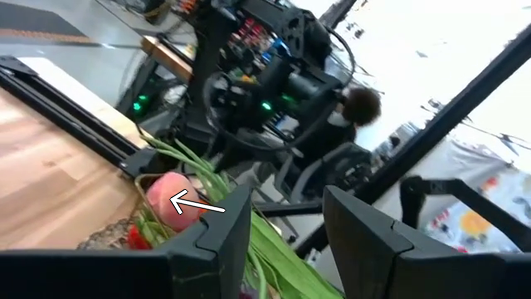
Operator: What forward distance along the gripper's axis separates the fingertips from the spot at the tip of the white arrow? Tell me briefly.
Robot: About 0.216 meters along the axis.
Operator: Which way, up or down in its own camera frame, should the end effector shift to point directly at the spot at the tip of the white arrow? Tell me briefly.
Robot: Go down.
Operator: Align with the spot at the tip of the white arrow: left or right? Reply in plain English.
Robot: Left for the spot at the tip of the white arrow.
